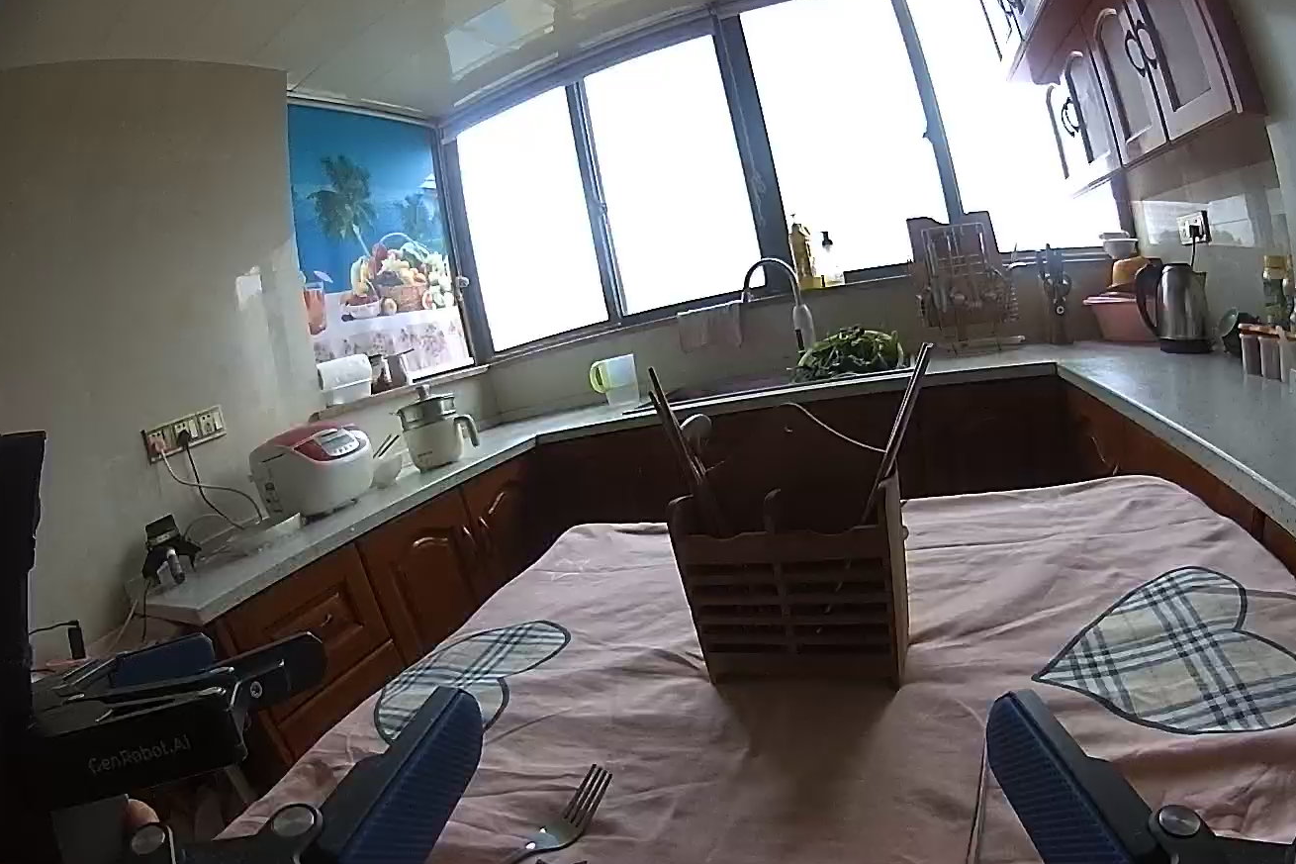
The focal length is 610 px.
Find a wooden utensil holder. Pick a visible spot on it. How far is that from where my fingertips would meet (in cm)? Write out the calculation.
Where the fingertips would meet: pixel (735, 683), depth ≈ 12.9 cm
Wooden utensil holder: pixel (786, 606), depth ≈ 39.8 cm
Forward = object depth − fingertip depth = 39.8 − 12.9 = 26.9 cm
Right of the fingertips ≈ 3.6 cm
Down from the fingertips ≈ 2.3 cm
Distance = √(forward² + right² + down²) = √(26.9² + 3.6² + 2.3²) = 27.2 cm
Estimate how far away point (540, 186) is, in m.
2.20
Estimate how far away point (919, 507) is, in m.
0.69
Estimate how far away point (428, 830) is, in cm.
8.2
